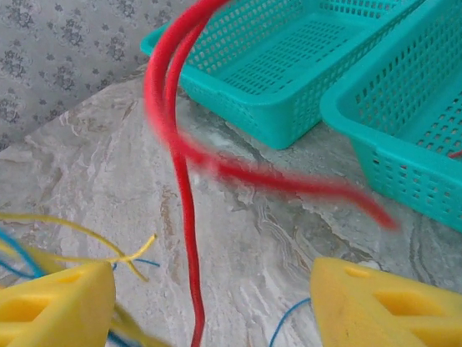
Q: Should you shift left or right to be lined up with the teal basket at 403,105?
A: From what I can see, right.
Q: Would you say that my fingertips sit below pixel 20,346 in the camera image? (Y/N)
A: N.
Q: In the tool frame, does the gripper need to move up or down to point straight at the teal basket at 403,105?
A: It's down in the gripper's frame.
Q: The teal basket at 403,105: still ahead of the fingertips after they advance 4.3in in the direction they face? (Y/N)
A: Y
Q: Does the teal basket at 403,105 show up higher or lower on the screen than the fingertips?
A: In the picture, the teal basket at 403,105 appears higher than the fingertips.
